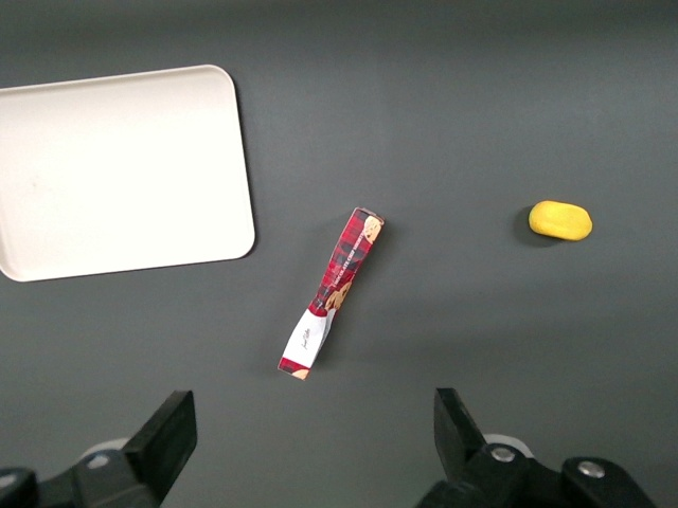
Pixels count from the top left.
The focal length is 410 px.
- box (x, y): (335, 290)
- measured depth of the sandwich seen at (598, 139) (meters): No sandwich in this image.
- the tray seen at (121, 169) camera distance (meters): 0.586
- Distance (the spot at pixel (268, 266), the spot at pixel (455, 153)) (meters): 0.312
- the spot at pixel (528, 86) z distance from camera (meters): 0.563
